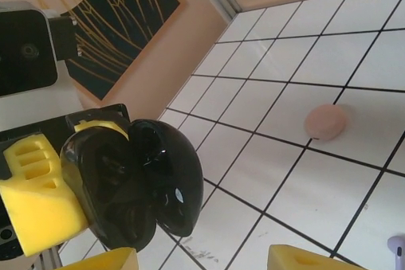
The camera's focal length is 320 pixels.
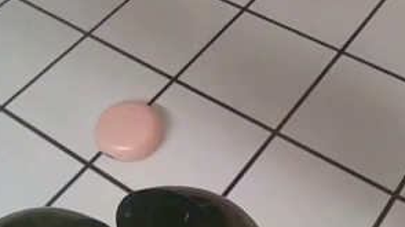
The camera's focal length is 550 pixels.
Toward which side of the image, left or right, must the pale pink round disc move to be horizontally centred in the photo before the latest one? left
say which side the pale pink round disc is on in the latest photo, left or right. left
